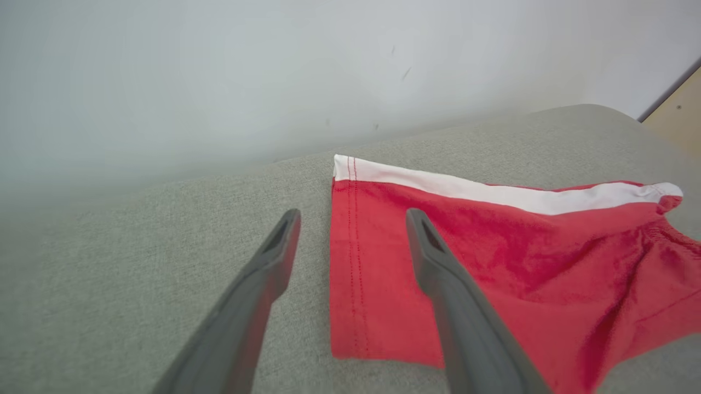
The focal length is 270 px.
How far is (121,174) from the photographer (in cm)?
32.0

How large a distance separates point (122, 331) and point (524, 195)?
274 mm

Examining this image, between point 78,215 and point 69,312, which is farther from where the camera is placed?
point 78,215

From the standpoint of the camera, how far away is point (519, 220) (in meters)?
0.187

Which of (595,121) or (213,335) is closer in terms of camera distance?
(213,335)

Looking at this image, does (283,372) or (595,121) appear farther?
(595,121)

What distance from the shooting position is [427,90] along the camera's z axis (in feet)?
1.378

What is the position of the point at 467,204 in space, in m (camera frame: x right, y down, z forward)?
(0.090, 0.010, 0.199)

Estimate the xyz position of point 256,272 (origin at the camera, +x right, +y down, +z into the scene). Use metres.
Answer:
(-0.026, 0.023, 0.077)

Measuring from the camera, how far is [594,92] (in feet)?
2.038

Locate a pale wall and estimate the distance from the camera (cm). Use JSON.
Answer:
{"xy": [219, 82], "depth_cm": 29.0}

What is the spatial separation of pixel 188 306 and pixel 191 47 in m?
0.237

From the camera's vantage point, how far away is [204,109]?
0.305 meters

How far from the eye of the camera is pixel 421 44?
35.5 cm

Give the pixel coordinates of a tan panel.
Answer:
(679, 110)

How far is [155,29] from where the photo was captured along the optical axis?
0.233 metres

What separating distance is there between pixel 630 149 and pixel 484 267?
0.329m

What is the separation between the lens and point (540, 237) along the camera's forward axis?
184 millimetres

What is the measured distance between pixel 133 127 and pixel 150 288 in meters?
0.217

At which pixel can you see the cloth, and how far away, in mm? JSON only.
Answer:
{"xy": [521, 263], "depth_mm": 185}
